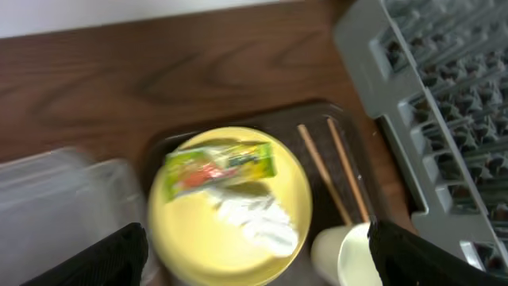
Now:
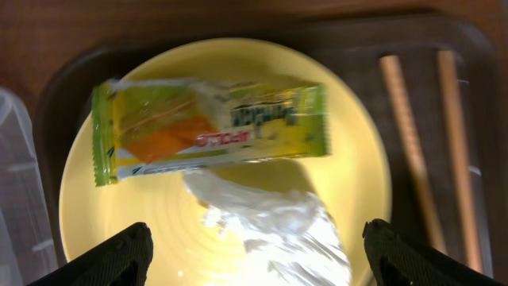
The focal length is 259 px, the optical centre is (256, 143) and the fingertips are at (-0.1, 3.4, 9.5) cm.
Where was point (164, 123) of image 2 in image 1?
[195, 169]
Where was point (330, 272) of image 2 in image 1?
[287, 235]
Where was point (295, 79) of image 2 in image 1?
[255, 142]
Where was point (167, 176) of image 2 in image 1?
[199, 193]
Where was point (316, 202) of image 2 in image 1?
[273, 198]
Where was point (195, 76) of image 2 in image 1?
[208, 146]
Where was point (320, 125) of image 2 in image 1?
[270, 162]
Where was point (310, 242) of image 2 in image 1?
[273, 218]
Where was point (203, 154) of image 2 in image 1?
[215, 181]
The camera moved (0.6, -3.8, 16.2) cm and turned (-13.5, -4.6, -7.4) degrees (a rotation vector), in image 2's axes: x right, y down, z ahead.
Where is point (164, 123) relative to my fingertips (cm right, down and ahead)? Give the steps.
Same point in image 1: (195, 169)
Lens distortion: small
Without the rotation = (195, 169) rotated by (13.5, 4.6, 7.4) degrees = (217, 101)
Disparity in x = 217 - 164 = 53 px
Pixels from centre = 217 - 256 = -39 px
Depth = (focal length * move right - pixels from centre * move ahead) / disparity = (259 * 0.6 - (-39) * 16.2) / 53 = (155.4 - (-631.8)) / 53 = 787.2 / 53 = 14.9 cm
Right of the camera = (x - centre x) * depth / focal length = (164 - 256) * 14.9 / 259 = -5.3 cm
Down from the camera = (y - centre y) * depth / focal length = (123 - 143) * 14.9 / 259 = -1.2 cm
Offset = (right, down, depth) - fingertips = (-5.3, -1.2, 14.9) - (-0.1, 3.4, 9.5) = (-5.2, -4.6, 5.4) cm
Is that point where the fingertips would close? no
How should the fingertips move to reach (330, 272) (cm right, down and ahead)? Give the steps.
Same point in image 1: (287, 235)
Lens distortion: small
Without the rotation = (287, 235) rotated by (13.5, 4.6, 7.4) degrees = (298, 176)
Disparity in y = 176 - 272 = -96 px
Pixels from centre = 176 - 143 = 33 px
Depth = (focal length * move down - pixels from centre * move ahead) / disparity = (259 * (-3.8) - 33 * 16.2) / (-96) = (-984.2 - 534.6) / (-96) = -1518.8 / (-96) = 15.8 cm
Right of the camera = (x - centre x) * depth / focal length = (330 - 256) * 15.8 / 259 = 4.5 cm
Down from the camera = (y - centre y) * depth / focal length = (272 - 143) * 15.8 / 259 = 7.9 cm
Offset = (right, down, depth) - fingertips = (4.5, 7.9, 15.8) - (-0.1, 3.4, 9.5) = (4.6, 4.5, 6.3) cm
Is that point where the fingertips would close? no
